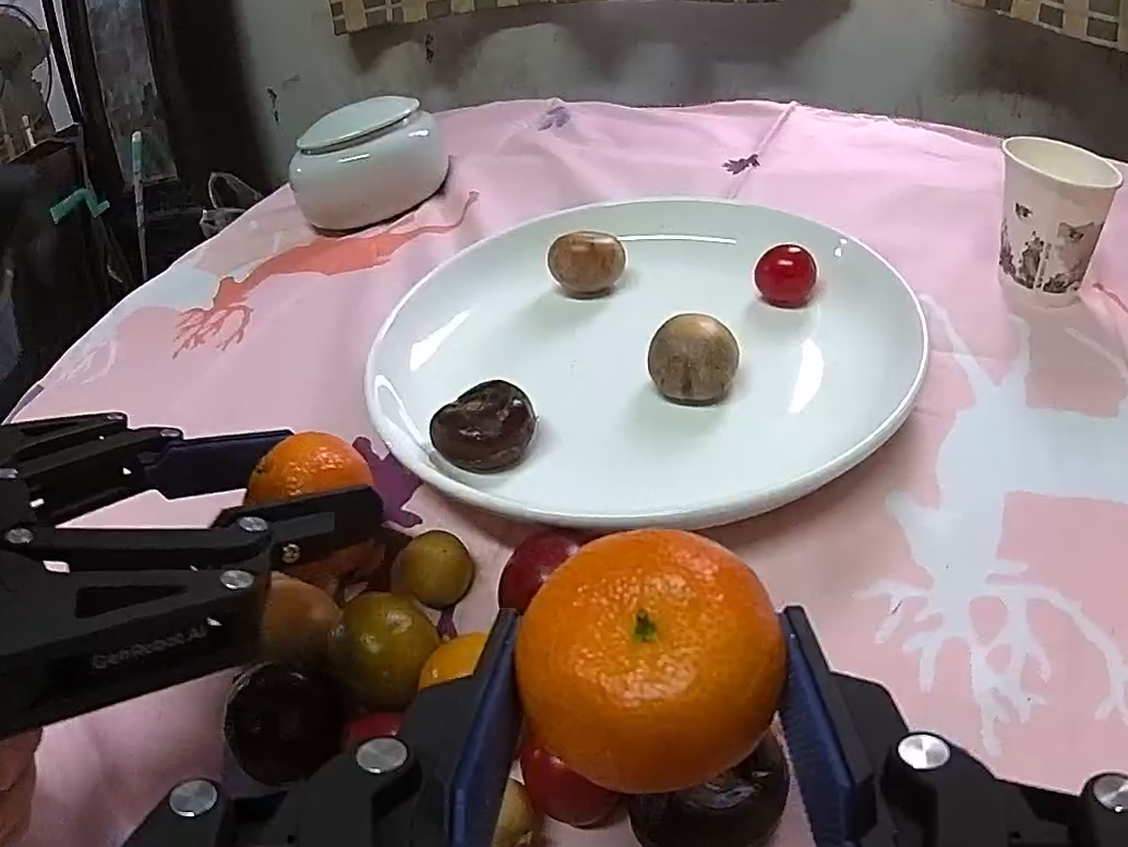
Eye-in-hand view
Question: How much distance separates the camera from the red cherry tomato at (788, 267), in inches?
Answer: About 12.9 in from the camera.

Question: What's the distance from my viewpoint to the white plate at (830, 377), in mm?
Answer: Estimated at 296 mm.

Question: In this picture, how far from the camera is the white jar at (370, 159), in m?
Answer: Somewhere near 0.449 m.

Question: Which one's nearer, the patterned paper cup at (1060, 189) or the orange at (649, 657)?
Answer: I'd say the orange.

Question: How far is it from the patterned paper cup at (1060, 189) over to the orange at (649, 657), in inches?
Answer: The distance is about 12.7 in.

